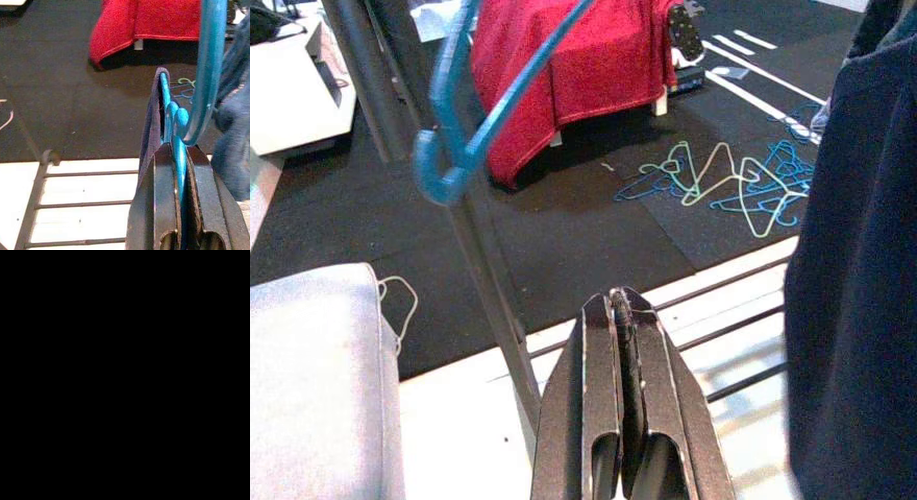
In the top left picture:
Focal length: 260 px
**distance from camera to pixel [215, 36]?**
about 55 millimeters

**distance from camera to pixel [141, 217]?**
about 69 millimeters

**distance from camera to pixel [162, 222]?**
about 65 millimeters

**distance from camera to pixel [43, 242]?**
about 789 millimeters

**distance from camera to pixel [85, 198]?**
about 959 millimeters

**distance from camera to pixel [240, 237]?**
about 63 millimeters

